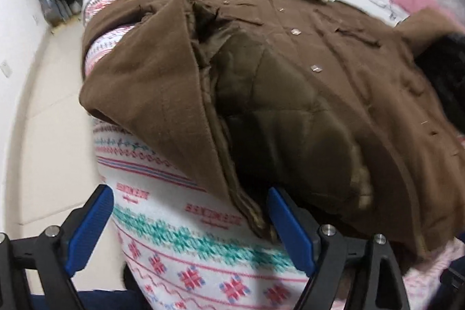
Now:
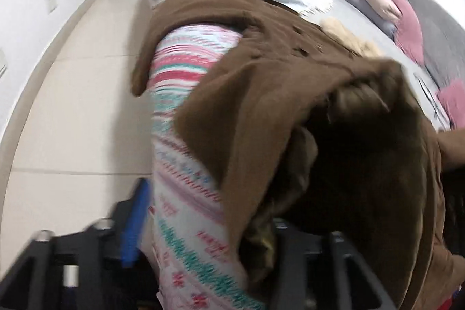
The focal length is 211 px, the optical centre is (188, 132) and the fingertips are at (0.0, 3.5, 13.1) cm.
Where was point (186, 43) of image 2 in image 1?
[98, 51]
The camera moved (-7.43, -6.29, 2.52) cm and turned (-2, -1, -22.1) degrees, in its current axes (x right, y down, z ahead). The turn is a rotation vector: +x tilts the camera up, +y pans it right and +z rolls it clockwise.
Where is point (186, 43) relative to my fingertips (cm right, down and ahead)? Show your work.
Same point in image 1: (98, 51)
Lens distortion: too large to triangulate
Depth ≈ 26.6 cm
Right of the camera ≈ -0.4 cm
Down from the camera ≈ -12.0 cm
Offset = (right, down, depth) - fingertips = (-0.4, -12.0, 26.6) - (0.0, 3.5, 13.1) = (-0.4, -15.5, 13.5) cm
Is that point where the fingertips would close? no
